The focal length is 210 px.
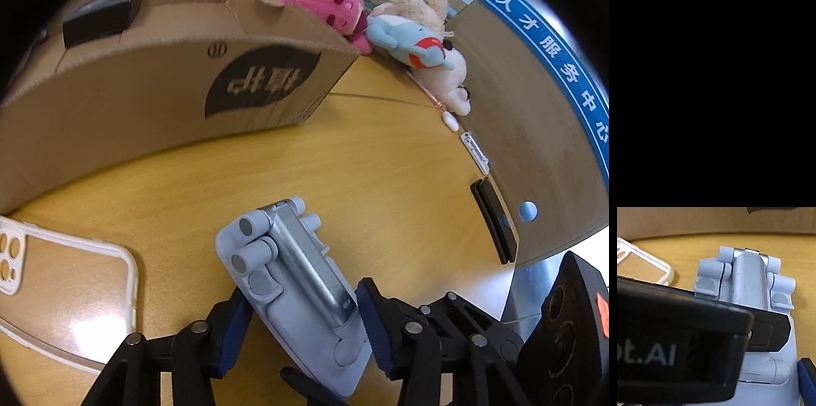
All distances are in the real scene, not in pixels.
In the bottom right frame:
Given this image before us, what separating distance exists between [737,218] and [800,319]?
0.123 m

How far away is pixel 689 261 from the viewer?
21.2 cm

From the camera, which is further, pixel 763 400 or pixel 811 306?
pixel 811 306

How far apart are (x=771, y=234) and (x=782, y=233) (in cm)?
1.3

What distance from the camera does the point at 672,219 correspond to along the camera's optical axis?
224mm

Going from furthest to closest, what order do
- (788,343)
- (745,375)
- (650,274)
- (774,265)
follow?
(650,274) > (774,265) > (788,343) > (745,375)

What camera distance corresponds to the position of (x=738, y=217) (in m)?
0.202

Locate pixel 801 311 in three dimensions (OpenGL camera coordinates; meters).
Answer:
(0.062, -0.004, -0.147)

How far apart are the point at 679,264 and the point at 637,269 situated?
0.054 m

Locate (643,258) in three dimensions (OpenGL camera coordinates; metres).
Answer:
(-0.087, 0.055, -0.237)

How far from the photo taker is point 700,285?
0.125 meters

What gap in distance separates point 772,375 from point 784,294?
60mm

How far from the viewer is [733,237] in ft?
0.728

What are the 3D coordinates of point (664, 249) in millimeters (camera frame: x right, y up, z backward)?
(-62, 67, -239)

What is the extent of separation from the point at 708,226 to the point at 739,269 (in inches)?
4.74

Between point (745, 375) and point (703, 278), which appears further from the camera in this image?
point (703, 278)

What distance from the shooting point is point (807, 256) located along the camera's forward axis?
0.593ft

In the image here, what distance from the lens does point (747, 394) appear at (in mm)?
95

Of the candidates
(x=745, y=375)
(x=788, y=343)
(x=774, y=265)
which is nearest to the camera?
(x=745, y=375)

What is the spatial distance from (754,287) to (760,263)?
0.070ft

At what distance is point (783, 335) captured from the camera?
96 millimetres

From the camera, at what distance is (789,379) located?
10.2cm

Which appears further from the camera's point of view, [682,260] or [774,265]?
[682,260]
